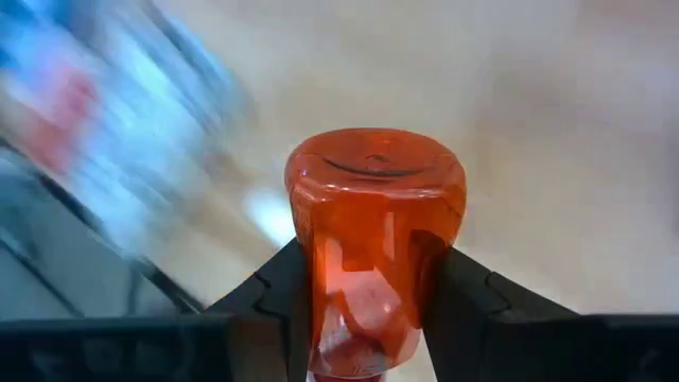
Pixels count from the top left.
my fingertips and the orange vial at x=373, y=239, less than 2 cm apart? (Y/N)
N
